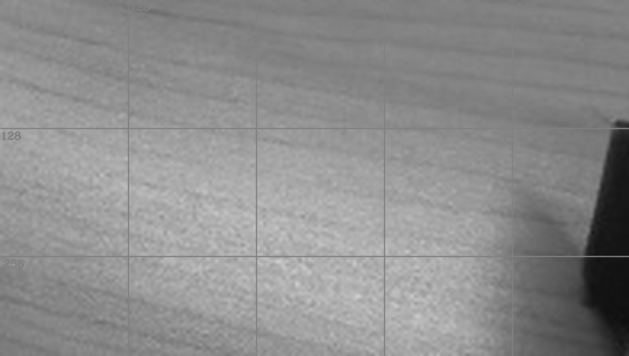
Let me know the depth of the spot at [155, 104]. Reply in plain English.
Relative to the camera, the spot at [155, 104] sits at a depth of 10.6 cm.
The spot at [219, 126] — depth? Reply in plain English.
In camera coordinates, the spot at [219, 126] has a depth of 10.7 cm.
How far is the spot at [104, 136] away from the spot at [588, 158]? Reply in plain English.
The estimated distance from the spot at [588, 158] to the spot at [104, 136] is 7.4 cm.
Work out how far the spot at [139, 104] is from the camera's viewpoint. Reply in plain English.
The camera sees the spot at [139, 104] at a depth of 10.6 cm.
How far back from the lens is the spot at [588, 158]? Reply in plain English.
The estimated depth of the spot at [588, 158] from the camera is 11.5 cm.
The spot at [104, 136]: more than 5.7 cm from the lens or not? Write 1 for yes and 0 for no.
1
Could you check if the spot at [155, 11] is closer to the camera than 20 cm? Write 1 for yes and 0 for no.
1
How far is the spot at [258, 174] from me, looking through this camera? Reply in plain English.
Seen from the camera, the spot at [258, 174] lies at a depth of 10.5 cm.
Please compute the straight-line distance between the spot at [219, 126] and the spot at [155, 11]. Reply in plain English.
The real-world distance between the spot at [219, 126] and the spot at [155, 11] is approximately 2.4 cm.
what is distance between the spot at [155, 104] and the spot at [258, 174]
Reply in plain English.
The Euclidean distance from the spot at [155, 104] to the spot at [258, 174] measures 2.0 cm.
